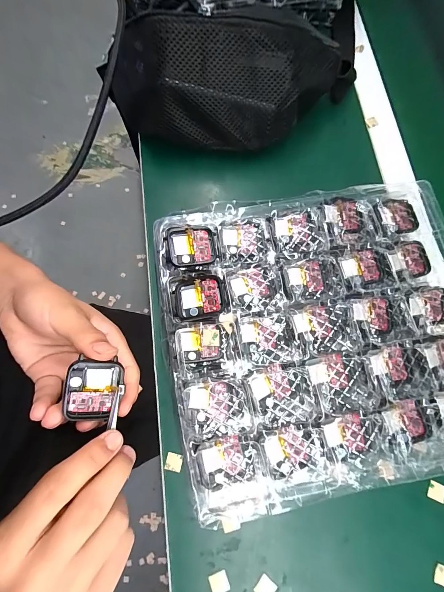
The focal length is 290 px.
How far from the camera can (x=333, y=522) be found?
0.867 ft

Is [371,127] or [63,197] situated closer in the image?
[371,127]

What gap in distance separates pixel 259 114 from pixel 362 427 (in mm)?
330

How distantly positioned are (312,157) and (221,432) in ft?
1.087

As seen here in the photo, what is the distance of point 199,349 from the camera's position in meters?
0.261

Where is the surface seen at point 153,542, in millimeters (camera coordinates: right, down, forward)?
(-209, 748, 836)

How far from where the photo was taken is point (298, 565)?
9.87 inches

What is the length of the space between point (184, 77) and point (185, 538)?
1.457 feet

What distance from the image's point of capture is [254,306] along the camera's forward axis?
26.7 centimetres

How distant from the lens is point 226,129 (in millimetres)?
334

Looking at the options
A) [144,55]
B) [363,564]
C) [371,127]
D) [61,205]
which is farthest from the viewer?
[61,205]

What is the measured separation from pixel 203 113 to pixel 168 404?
30.8cm

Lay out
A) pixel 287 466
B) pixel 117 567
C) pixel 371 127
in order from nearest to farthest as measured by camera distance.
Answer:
1. pixel 117 567
2. pixel 287 466
3. pixel 371 127

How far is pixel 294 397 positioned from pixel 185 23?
1.187 feet

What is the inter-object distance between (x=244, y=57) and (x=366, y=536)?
1.579 feet

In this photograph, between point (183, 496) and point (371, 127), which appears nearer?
point (183, 496)

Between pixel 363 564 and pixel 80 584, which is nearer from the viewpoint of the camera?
pixel 80 584

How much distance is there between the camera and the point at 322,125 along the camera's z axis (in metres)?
0.375

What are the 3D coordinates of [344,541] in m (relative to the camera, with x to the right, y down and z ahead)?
(0.113, 0.228, 0.260)

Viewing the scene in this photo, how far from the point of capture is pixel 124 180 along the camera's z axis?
114.3 centimetres

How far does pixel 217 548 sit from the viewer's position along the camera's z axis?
0.251 meters

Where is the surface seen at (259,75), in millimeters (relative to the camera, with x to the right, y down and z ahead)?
(38, -228, 312)

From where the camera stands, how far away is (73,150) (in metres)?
1.157
